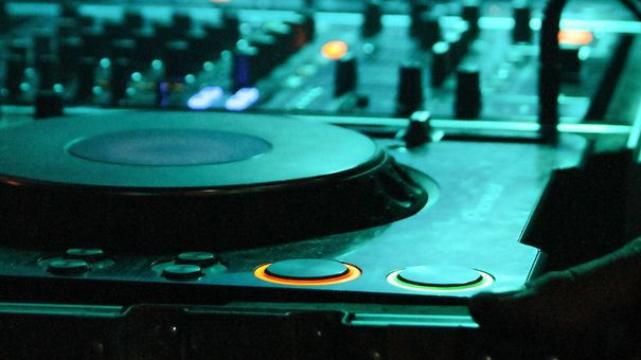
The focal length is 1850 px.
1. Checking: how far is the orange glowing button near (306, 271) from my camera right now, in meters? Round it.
Estimated at 0.76 meters.
